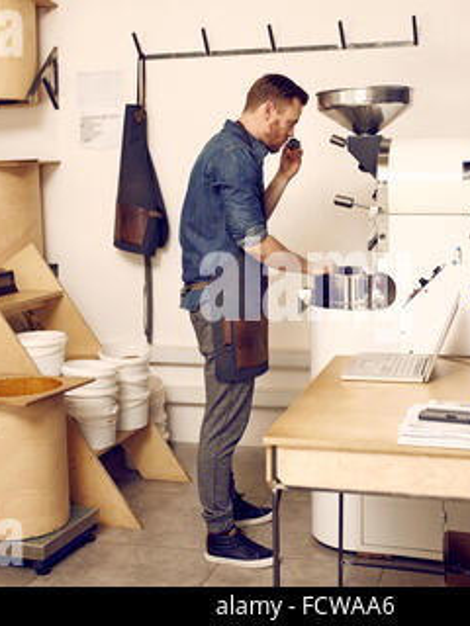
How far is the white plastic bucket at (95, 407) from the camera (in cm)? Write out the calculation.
Edge pixels: (66, 404), (118, 407)
Real size ≈ 20.7 cm
Size in pixels = √((118 - 66)² + (407 - 404)²) = 52 px
Focal length ≈ 810 px
Depth = focal length · real size / size in pixels = 810 · 20.7 / 52 = 322.4 cm
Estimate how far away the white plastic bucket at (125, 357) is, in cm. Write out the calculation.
Edge pixels: (100, 357), (150, 357)
Real size ≈ 21.5 cm
Size in pixels = 150 - 100 = 50 px
Depth = focal length · real size / size in pixels = 810 · 21.5 / 50 = 348.3 cm
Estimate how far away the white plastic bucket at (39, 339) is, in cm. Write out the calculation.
Edge pixels: (18, 339), (67, 338)
Real size ≈ 19.5 cm
Size in pixels = √((67 - 18)² + (339 - 338)²) = 49 px
Depth = focal length · real size / size in pixels = 810 · 19.5 / 49 = 322.3 cm
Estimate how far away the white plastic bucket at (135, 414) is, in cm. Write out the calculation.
Edge pixels: (133, 399), (133, 431)
Real size ≈ 13.7 cm
Size in pixels = 431 - 399 = 32 px
Depth = focal length · real size / size in pixels = 810 · 13.7 / 32 = 346.8 cm
